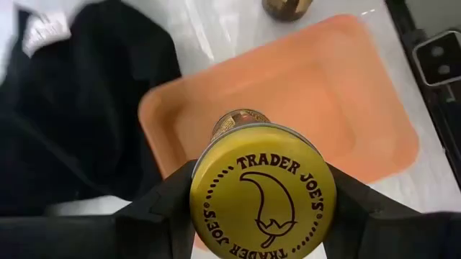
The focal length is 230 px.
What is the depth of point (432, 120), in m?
0.241
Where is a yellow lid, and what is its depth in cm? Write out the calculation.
Location: (263, 189)
Opposite edges: (191, 192), (335, 192)
Apparent size = 335 − 191 = 144 px
Physical size ≈ 4.4 cm
Depth = focal length × physical size / apparent size = 230 × 4.4 / 144 = 7.0 cm
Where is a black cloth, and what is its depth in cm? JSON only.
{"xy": [75, 153], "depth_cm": 19.4}
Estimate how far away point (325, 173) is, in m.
0.068
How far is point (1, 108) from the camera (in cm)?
19.6
